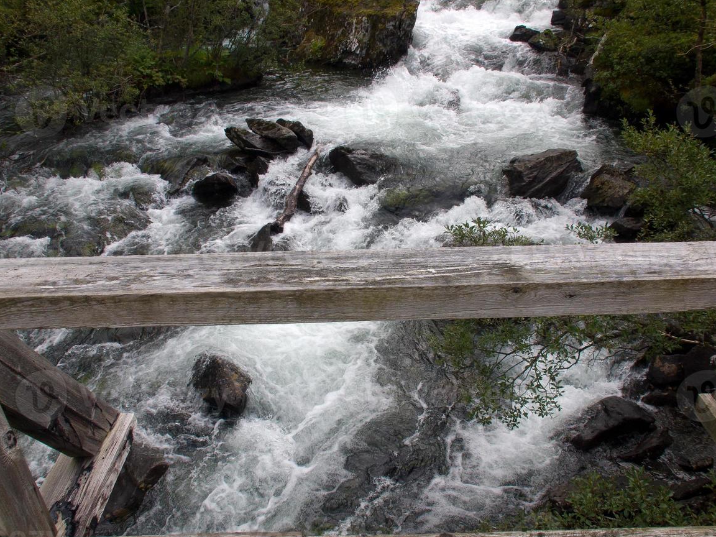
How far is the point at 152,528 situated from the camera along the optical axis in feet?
14.7

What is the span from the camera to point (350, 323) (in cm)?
721

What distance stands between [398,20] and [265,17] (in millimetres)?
3673

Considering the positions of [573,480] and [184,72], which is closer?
[573,480]

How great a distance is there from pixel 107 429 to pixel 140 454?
1.90 m

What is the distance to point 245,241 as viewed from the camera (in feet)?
28.5

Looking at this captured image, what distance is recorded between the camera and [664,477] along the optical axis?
4.63 m

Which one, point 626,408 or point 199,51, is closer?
point 626,408

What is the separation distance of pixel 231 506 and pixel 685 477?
3736 mm

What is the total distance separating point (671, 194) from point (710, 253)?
4143mm

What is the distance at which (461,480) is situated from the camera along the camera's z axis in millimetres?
4912

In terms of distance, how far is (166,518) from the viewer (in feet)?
15.0

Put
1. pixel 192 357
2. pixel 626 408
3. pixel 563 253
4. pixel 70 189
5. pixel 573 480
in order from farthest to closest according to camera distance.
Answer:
pixel 70 189 → pixel 192 357 → pixel 626 408 → pixel 573 480 → pixel 563 253

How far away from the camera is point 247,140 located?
1061cm

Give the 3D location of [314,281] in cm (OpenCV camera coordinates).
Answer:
(-12, 4, 150)

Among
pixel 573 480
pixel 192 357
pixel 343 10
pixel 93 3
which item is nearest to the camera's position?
pixel 573 480

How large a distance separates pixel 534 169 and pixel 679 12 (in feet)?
10.7

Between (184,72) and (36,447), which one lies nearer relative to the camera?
(36,447)

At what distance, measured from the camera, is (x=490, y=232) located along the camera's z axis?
4605mm

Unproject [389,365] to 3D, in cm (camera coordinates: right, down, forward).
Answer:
(35, 108, 633)

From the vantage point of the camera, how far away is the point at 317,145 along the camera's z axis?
36.3 feet

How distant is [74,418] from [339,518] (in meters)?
2.42

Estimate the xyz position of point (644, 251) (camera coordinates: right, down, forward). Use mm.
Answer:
(816, -49, 1607)
